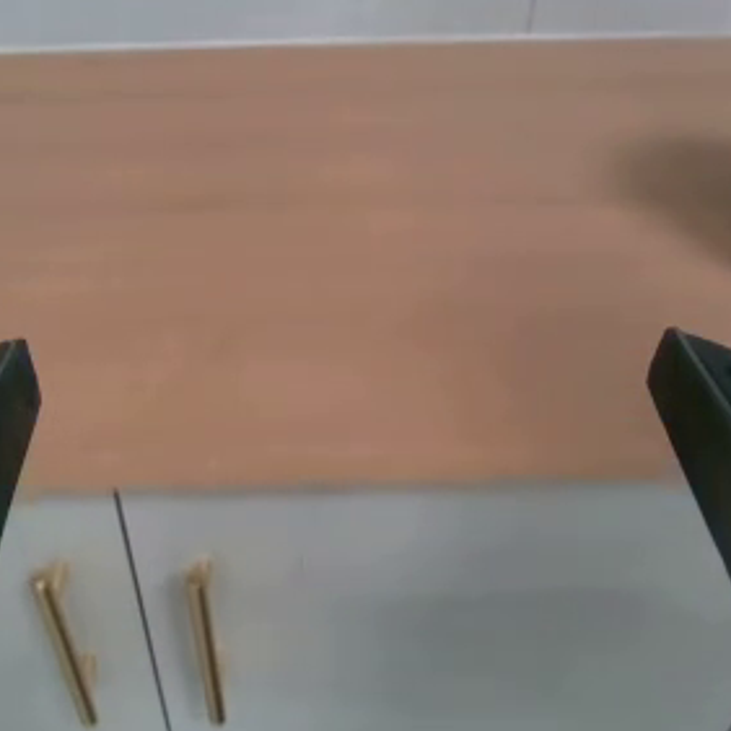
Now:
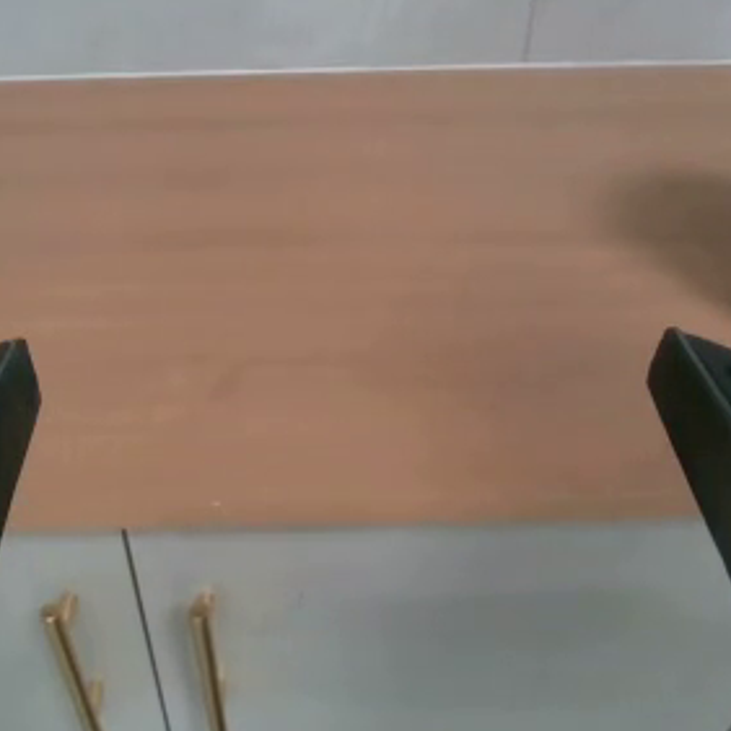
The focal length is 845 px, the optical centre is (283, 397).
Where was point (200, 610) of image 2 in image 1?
[197, 577]
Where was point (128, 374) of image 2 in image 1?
[122, 337]
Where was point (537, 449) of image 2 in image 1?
[547, 410]
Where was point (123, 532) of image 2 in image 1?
[115, 495]
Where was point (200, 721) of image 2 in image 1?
[197, 697]
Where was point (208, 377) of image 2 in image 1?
[205, 339]
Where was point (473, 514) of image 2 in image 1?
[481, 475]
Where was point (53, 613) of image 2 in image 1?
[42, 579]
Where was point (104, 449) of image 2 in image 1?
[97, 411]
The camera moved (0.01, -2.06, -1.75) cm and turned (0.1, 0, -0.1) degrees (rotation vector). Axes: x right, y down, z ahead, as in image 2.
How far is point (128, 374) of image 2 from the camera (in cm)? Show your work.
Same point in image 1: (122, 337)
Lens distortion: small
With the camera's turn undone = (122, 337) rotated by (-0.1, 0, 0.1) degrees = (122, 338)
Parallax in y = 338 - 374 = -36 px
Pixels from centre = 338 - 397 = -59 px
Depth = (focal length * move down - pixels from centre * move ahead) / parallax = (845 * (-2.06) - (-59) * (-1.75)) / (-36) = (-1740.7 - 103.25) / (-36) = -1843.95 / (-36) = 51.2 cm
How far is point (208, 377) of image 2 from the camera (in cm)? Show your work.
Same point in image 1: (205, 339)
Lens distortion: small
With the camera's turn undone = (205, 339) rotated by (-0.1, 0, 0.1) degrees = (205, 340)
Parallax in y = 340 - 377 = -37 px
Pixels from centre = 340 - 397 = -57 px
Depth = (focal length * move down - pixels from centre * move ahead) / parallax = (845 * (-2.06) - (-57) * (-1.75)) / (-37) = (-1740.7 - 99.75) / (-37) = -1840.45 / (-37) = 49.7 cm
